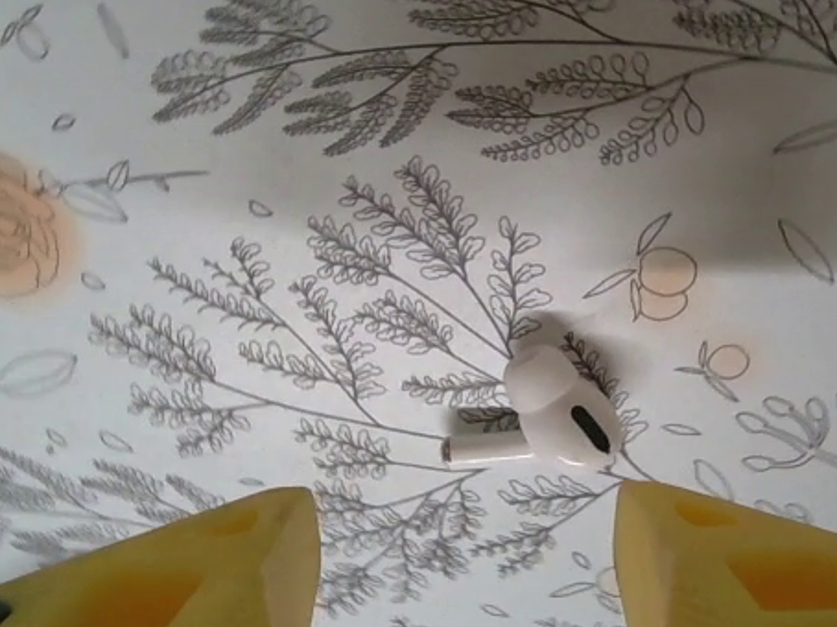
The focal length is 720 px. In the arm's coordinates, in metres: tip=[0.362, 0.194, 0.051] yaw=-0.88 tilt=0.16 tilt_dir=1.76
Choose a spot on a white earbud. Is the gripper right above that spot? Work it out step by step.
White earbud: at (570, 426)
Spot straight below the gripper: (493, 366)
Gap right in the image ≈ 0.013 m
Gap up in the image ≈ -0.004 m
Image right, in the arm's axes = (cos(yaw), sin(yaw)) = (cos(-0.88), sin(-0.88)) = (0.637, -0.771)
Image up, in the arm's axes = (-sin(yaw), cos(yaw)) = (0.771, 0.637)
Move = gap right · image right + gap up · image up = 0.013 · (0.637, -0.771) + (-0.004) · (0.771, 0.637) = (0.005, -0.013) m
New position = tip + move = (0.362, 0.194) + (0.005, -0.013) = (0.367, 0.181) m
Length of the move = √(0.005² + (-0.013)²) = 0.014 m
Lined up (within 0.02 m)? 0.014 < 0.02, so yes
